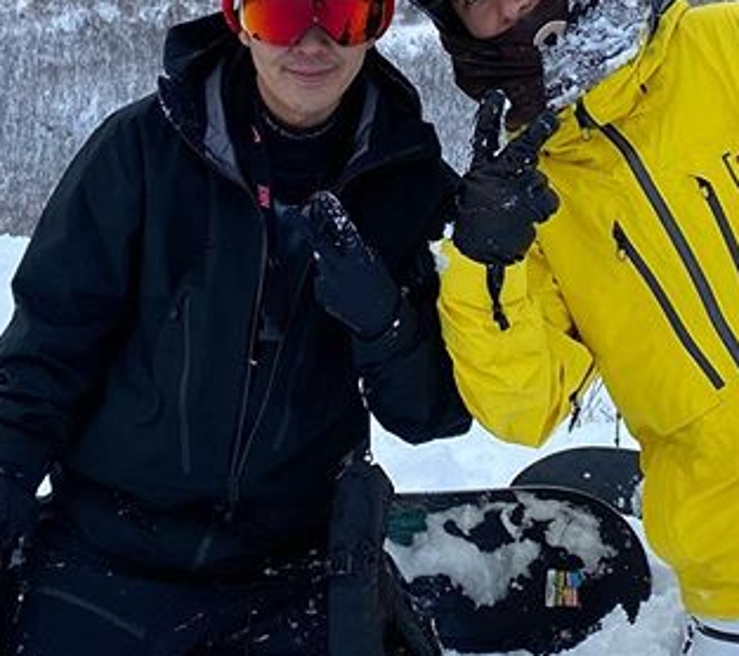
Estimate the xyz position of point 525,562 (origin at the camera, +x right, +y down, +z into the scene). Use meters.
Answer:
(0.39, 0.58, 3.26)

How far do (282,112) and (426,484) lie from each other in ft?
7.36

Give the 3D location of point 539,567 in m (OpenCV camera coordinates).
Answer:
(0.42, 0.58, 3.25)

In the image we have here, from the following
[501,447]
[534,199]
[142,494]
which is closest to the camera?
[534,199]

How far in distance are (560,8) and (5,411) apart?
4.51 ft

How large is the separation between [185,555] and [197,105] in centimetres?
92

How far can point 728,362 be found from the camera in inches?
91.8

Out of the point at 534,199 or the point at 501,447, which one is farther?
the point at 501,447

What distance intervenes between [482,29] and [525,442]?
0.77 m

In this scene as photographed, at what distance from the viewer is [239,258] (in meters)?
2.58

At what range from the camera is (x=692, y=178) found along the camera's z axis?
233 cm

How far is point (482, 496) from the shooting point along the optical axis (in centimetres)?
339

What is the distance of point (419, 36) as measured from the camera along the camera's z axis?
130ft

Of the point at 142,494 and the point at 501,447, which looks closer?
the point at 142,494

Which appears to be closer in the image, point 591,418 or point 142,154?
point 142,154

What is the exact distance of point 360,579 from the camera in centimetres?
259

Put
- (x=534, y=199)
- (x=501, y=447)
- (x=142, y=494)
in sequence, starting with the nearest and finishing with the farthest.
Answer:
1. (x=534, y=199)
2. (x=142, y=494)
3. (x=501, y=447)

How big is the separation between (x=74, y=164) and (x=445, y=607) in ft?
4.56

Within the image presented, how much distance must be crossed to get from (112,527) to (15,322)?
469 mm

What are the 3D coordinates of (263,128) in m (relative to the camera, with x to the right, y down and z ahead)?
(-0.22, -0.40, 2.59)

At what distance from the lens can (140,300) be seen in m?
2.65

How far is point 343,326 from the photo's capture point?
8.60 ft

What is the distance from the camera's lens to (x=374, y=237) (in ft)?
8.63
